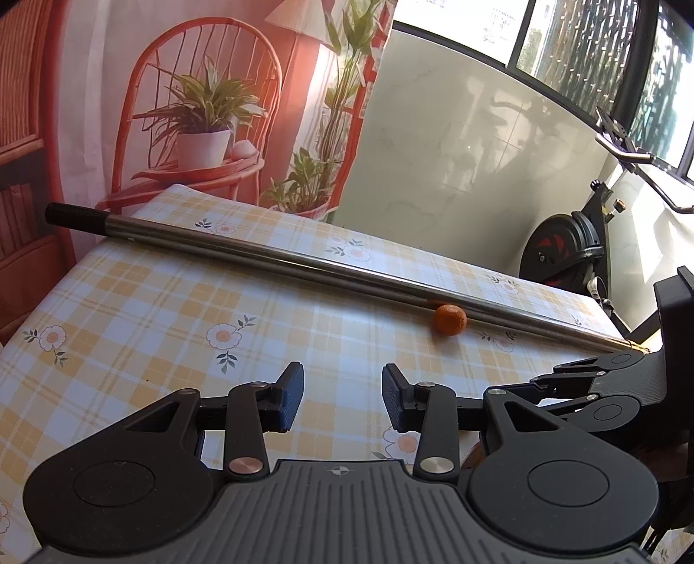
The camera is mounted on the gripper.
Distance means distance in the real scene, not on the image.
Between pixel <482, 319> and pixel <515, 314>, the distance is 0.051 metres.
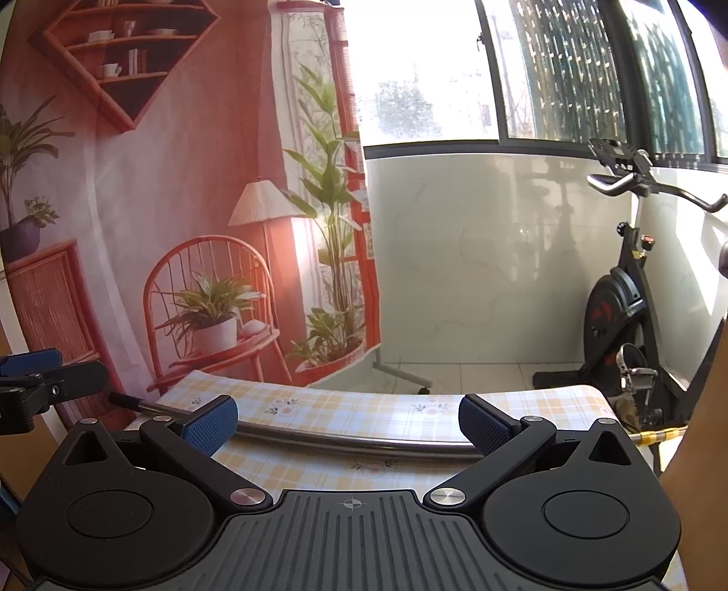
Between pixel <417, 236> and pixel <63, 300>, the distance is 1.301 metres.
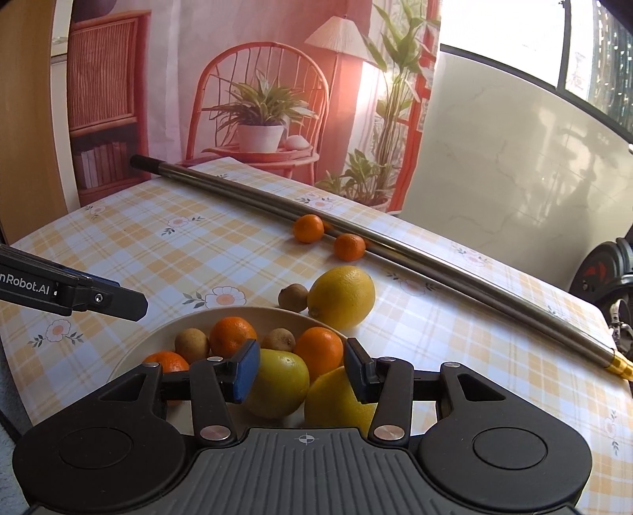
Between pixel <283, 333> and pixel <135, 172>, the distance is 0.665 metres.
